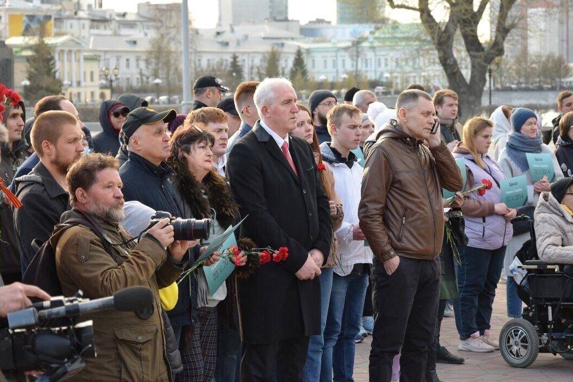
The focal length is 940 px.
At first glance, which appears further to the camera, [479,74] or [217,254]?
[479,74]

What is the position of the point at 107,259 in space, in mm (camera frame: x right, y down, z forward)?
(-687, 262, 3631)

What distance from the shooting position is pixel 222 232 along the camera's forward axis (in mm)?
4797

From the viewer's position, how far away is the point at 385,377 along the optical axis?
5.33 metres

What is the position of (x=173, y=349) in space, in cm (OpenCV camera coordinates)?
(-48, 67, 399)

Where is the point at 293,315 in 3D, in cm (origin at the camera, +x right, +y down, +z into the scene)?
(3, 63, 477)

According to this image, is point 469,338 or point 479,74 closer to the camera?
point 469,338

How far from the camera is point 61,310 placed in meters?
2.70

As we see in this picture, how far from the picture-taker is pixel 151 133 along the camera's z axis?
4516 millimetres

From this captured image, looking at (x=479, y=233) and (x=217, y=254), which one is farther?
(x=479, y=233)

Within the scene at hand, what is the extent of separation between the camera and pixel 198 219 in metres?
3.92

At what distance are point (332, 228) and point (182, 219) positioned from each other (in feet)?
5.95

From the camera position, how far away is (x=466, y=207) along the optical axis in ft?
23.4

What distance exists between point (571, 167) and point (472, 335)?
2295 mm

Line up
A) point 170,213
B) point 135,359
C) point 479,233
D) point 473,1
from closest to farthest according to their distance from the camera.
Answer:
point 135,359 → point 170,213 → point 479,233 → point 473,1

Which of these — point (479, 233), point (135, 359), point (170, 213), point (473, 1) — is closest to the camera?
point (135, 359)

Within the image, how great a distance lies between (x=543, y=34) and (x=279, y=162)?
34742mm

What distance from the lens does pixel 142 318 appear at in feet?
12.0

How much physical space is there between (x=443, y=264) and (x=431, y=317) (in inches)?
40.5

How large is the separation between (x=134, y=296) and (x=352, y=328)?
3450mm

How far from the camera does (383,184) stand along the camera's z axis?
206 inches

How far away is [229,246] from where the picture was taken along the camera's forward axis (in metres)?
4.54

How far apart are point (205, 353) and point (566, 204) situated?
3298 mm
